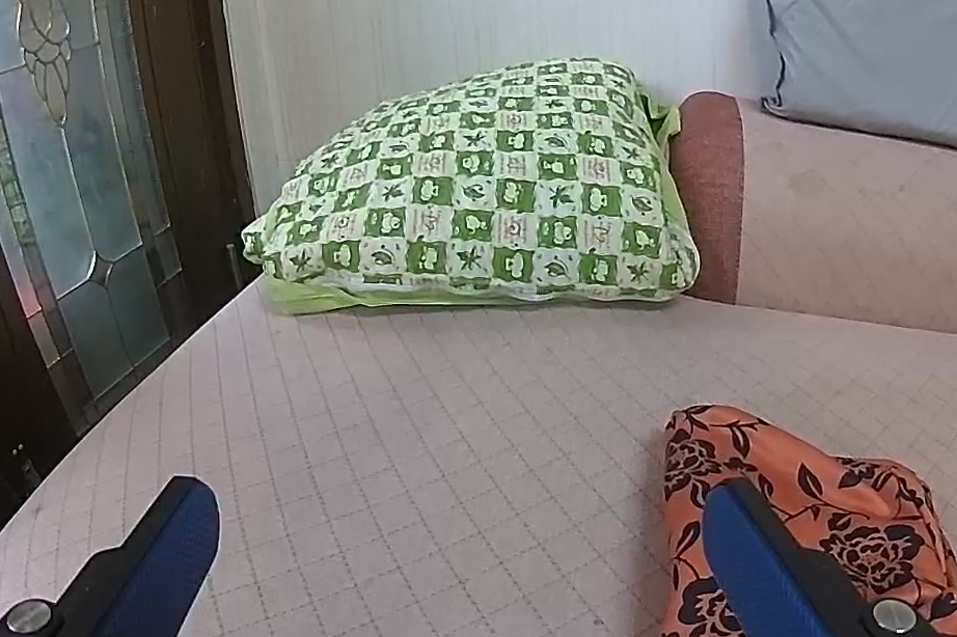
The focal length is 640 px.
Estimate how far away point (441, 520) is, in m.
0.480
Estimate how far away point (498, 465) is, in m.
0.534
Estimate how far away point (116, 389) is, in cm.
102.3
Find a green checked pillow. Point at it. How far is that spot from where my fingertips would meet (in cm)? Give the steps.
Where the fingertips would meet: at (453, 474), depth: about 13.1 cm
Green checked pillow: at (524, 181), depth: about 71.0 cm
Ahead = object depth - fingertip depth = 71.0 - 13.1 = 57.9 cm
Right of the fingertips: about 8.0 cm
Down from the fingertips: about -17.9 cm
Distance = sqrt(ahead^2 + right^2 + down^2) = sqrt(57.9^2 + 8.0^2 + (-17.9)^2) = 61.1 cm
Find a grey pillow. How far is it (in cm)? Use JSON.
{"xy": [911, 26], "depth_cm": 68.6}
